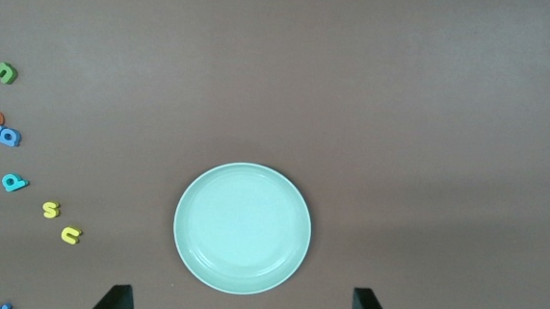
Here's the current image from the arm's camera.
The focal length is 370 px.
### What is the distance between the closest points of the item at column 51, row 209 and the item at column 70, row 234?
0.022 m

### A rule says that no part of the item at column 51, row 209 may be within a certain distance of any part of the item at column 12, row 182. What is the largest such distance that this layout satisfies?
0.038 m

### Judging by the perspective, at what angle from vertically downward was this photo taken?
7 degrees

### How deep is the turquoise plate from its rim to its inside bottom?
0.018 m

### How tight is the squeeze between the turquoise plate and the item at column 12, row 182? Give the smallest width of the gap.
0.229 m

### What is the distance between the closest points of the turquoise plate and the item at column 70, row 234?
0.148 m

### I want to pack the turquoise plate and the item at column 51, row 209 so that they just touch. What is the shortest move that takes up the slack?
0.179 m

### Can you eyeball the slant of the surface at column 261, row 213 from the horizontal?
1 degree

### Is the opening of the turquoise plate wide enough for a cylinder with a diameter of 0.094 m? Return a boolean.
true

